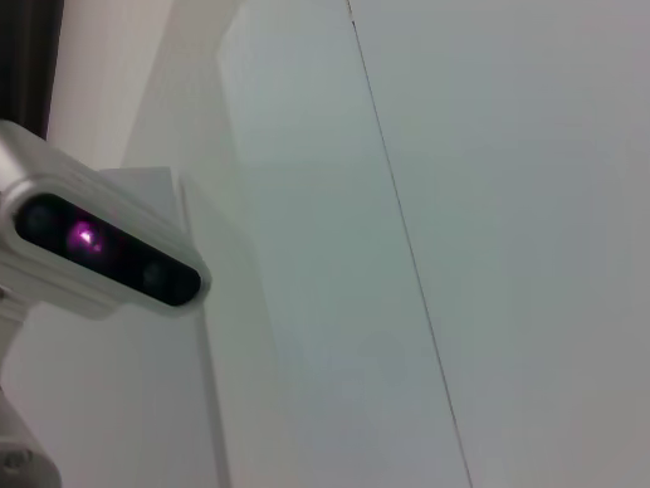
point (425, 160) distance from viewpoint - 0.61 m
point (77, 455) depth (from camera) - 1.28 m
point (622, 137) range from camera - 0.44 m
distance from camera to point (477, 349) - 0.57 m
